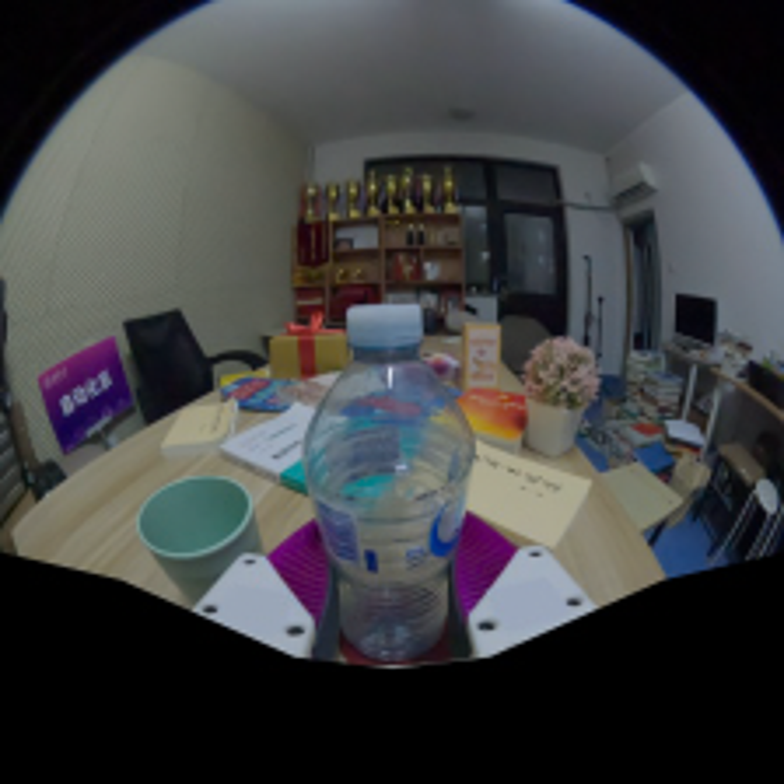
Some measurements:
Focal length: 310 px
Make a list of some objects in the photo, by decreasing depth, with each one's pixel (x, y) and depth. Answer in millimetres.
- wooden bookshelf: [397, 257]; 2958 mm
- black office chair: [173, 365]; 1327 mm
- yellow gift box: [302, 351]; 780 mm
- orange box: [481, 344]; 685 mm
- white book: [271, 449]; 415 mm
- potted pink flower plant: [561, 379]; 375 mm
- green cup: [194, 526]; 175 mm

